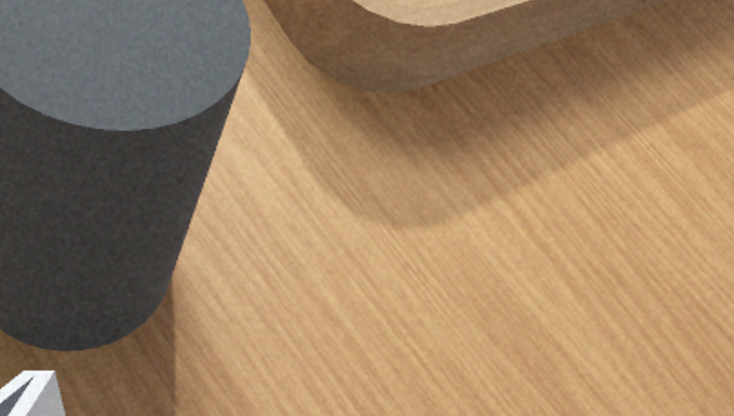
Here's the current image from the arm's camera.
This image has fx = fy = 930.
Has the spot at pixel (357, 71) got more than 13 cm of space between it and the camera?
yes
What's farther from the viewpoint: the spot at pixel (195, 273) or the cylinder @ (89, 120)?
The spot at pixel (195, 273), it's more distant.
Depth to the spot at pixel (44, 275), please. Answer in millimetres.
167 mm, roughly.
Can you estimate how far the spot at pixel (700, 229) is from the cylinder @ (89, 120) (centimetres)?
~19.6 cm
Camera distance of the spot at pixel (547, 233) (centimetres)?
About 25.0 cm.
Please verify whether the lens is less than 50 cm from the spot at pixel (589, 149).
yes
